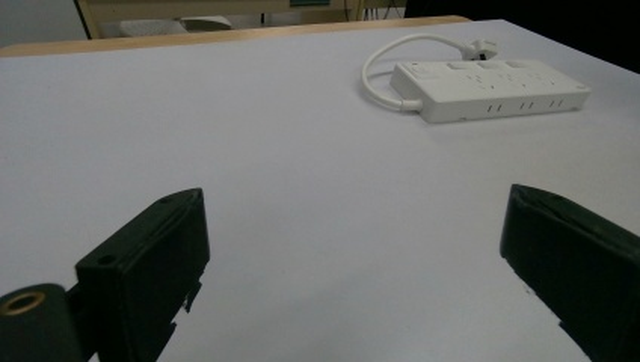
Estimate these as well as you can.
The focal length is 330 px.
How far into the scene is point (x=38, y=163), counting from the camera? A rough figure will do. 9 in, roughly.
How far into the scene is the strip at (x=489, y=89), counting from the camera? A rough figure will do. 13 in, roughly.
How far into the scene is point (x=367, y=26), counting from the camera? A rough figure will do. 23 in, roughly.
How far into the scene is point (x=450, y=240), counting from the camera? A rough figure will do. 8 in, roughly.
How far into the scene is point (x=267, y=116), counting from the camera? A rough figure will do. 12 in, roughly.
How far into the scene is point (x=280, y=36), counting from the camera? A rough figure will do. 18 in, roughly.
